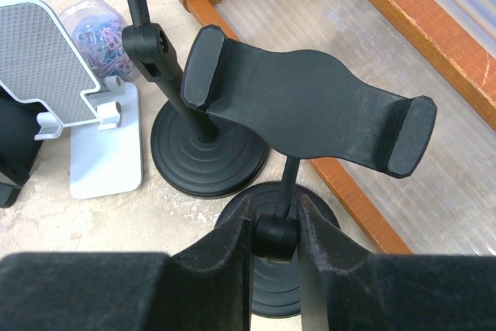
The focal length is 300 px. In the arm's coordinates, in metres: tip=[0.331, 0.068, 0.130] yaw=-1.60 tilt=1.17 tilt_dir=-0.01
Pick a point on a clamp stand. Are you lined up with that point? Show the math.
Clamp stand: pixel (210, 154)
Where the gripper would land if lowered straight down: (276, 200)
Offset right in the image ≈ -0.065 m
Offset up in the image ≈ 0.060 m
Image right, in the arm's axes = (cos(yaw), sin(yaw)) = (cos(-1.60), sin(-1.60)) = (-0.029, -1.000)
Image up, in the arm's axes = (-sin(yaw), cos(yaw)) = (1.000, -0.029)
Move = offset right × image right + offset up × image up = -0.065 × (-0.029, -1.000) + 0.060 × (1.000, -0.029) = (0.062, 0.063) m
Goal = tip + move = (0.331, 0.068) + (0.062, 0.063) = (0.393, 0.131) m
Distance to move = √(0.062² + 0.063²) = 0.088 m
Lined up (within 0.02 m)? 0.088 ≥ 0.02, so no
